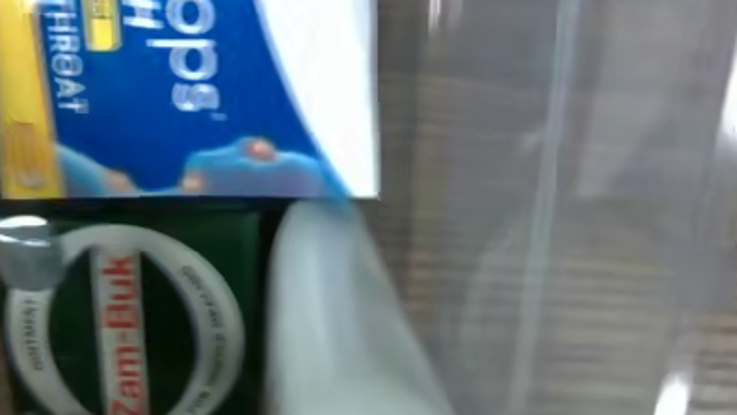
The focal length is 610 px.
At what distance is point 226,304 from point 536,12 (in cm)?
10.7

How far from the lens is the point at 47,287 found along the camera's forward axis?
0.417 ft

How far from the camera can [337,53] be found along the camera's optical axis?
4.76 inches

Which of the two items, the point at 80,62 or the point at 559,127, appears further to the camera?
the point at 559,127

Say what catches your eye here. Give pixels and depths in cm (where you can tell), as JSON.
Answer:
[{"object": "green Zam-Buk box", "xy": [125, 332], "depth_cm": 13.1}, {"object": "small whitish bottle", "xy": [356, 358]}, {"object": "container wall", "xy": [616, 174], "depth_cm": 17.5}]

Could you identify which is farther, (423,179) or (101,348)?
(423,179)

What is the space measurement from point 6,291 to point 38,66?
0.050 meters

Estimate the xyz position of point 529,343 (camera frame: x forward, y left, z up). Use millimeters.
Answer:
(187, -48, -41)

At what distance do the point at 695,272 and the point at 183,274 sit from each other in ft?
0.489

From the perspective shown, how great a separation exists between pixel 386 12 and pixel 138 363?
0.344 ft

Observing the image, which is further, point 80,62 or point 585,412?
point 585,412

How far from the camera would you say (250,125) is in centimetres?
12.3

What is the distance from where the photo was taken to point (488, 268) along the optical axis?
0.178 m

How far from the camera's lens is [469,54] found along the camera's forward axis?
0.528ft

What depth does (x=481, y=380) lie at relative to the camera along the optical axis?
7.41 inches

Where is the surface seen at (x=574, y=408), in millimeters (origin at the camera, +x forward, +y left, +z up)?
(196, -65, -64)

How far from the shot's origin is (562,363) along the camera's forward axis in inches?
7.49

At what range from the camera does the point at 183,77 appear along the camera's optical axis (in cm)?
11.8
